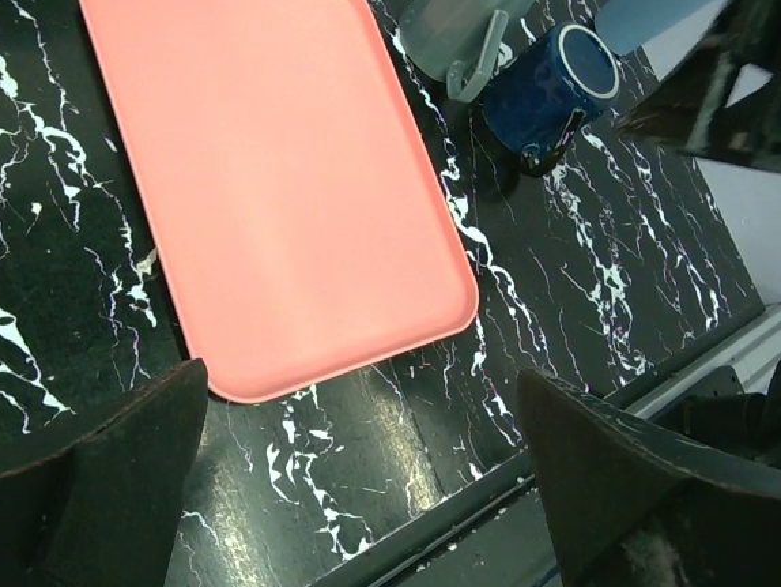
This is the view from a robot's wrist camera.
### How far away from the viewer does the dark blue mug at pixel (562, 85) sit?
It's roughly 42.1 centimetres from the lens.

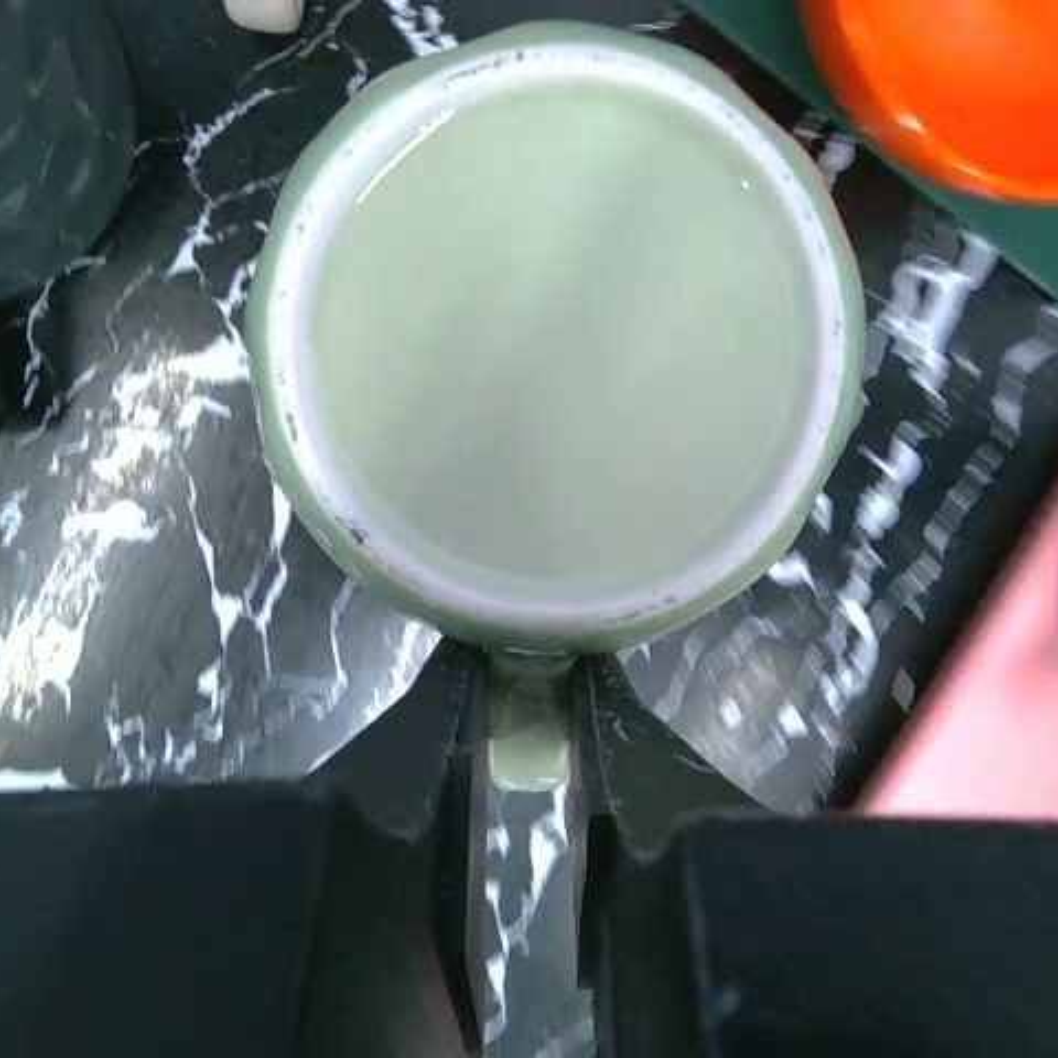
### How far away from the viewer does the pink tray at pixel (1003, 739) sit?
It's roughly 28.3 centimetres from the lens.

